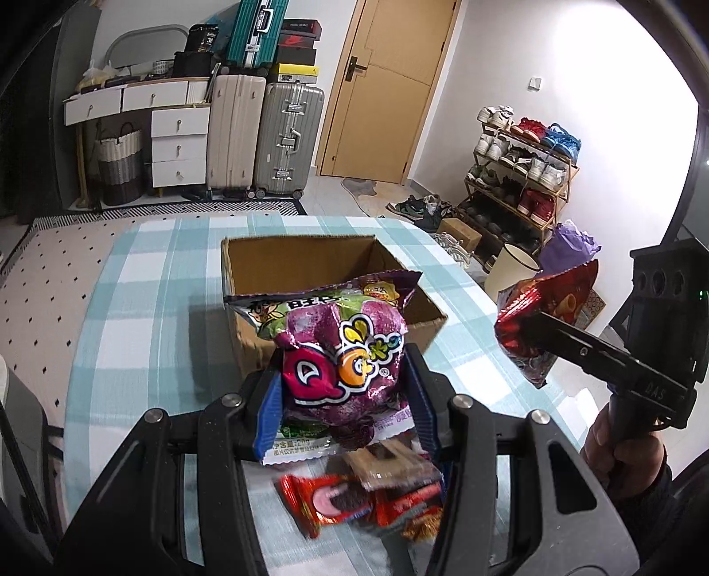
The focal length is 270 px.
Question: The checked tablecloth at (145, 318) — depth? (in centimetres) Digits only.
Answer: 33.6

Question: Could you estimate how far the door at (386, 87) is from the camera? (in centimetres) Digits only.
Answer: 224.3

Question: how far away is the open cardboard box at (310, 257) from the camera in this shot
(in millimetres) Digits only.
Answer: 407

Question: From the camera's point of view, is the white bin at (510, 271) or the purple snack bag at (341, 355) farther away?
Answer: white bin

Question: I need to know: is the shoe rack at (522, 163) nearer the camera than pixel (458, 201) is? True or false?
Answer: true

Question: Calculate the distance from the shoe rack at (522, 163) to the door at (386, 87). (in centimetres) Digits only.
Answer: 157.0

